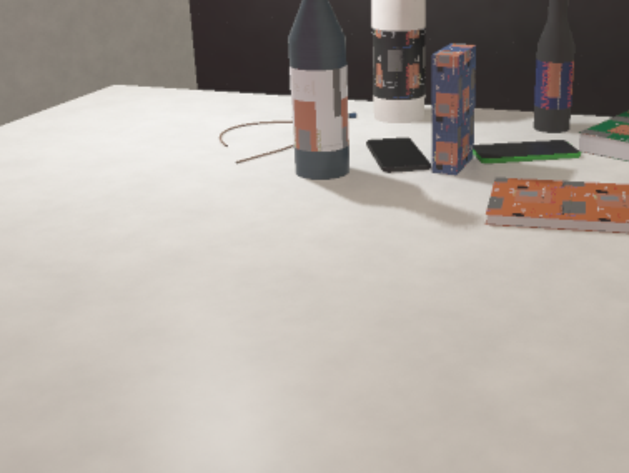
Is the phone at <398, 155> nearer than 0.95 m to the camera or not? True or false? False
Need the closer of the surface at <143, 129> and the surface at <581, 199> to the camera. surface at <581, 199>
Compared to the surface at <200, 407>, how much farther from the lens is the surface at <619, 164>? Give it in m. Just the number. 0.509
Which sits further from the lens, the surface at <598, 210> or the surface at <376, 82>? surface at <376, 82>
